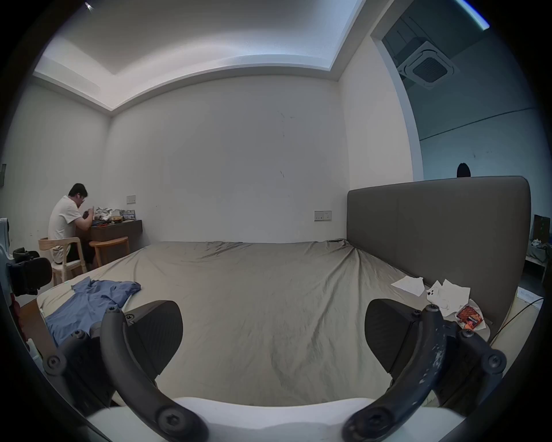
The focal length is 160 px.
true distance point (387, 243) to point (277, 143): 1.26 metres
spatial distance point (194, 107) to point (406, 203): 2.09 metres
point (406, 203) depth value: 0.69 metres
point (387, 243) or point (281, 152) in front: point (387, 243)
